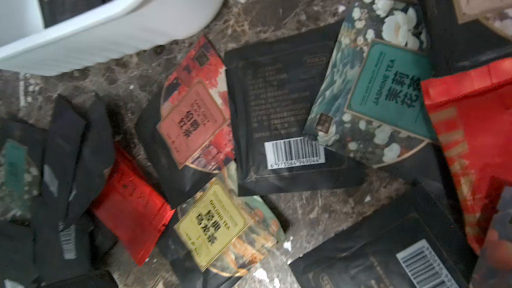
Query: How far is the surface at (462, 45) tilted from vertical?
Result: 79°
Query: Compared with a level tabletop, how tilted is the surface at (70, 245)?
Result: 4°
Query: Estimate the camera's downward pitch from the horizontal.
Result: 66°
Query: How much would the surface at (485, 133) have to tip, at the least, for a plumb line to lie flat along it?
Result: 87°
